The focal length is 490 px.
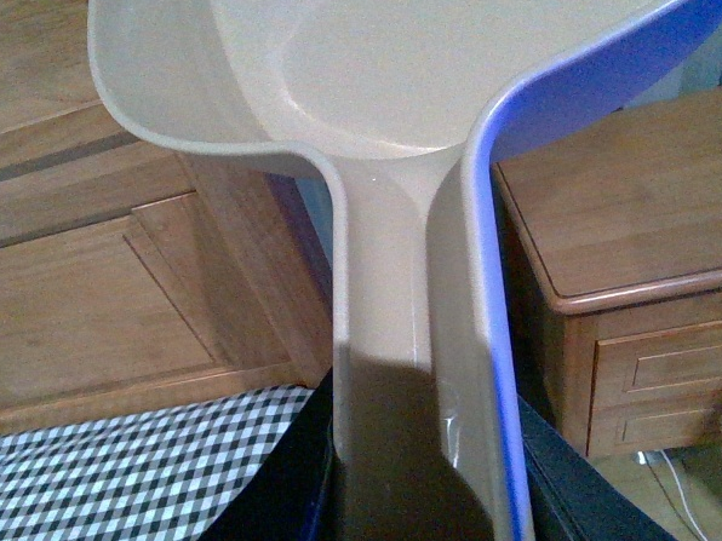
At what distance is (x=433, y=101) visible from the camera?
0.169 m

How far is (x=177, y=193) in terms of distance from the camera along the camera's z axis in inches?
16.31

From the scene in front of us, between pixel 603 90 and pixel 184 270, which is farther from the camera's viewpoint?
pixel 184 270

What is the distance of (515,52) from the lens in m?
0.158

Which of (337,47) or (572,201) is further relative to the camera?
(572,201)

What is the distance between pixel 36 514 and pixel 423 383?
0.588 m

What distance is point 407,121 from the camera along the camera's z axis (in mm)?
173

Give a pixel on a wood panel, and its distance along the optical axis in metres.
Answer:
(103, 294), 0.487 metres

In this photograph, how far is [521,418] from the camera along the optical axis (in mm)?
81

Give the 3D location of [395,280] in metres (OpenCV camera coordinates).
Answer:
(0.007, 0.002, 0.095)

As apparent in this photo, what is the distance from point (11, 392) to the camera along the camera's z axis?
56.9 cm

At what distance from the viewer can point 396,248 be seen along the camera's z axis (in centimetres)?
9.8

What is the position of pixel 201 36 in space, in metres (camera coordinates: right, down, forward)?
(-0.066, -0.097, 0.202)

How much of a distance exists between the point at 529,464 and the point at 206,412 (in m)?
0.537

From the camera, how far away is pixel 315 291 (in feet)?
1.514

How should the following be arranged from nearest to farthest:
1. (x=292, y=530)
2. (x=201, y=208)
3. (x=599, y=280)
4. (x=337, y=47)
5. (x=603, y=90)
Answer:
(x=292, y=530) < (x=603, y=90) < (x=337, y=47) < (x=201, y=208) < (x=599, y=280)

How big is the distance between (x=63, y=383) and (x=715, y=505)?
3.174ft

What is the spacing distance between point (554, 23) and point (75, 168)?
1.260 ft
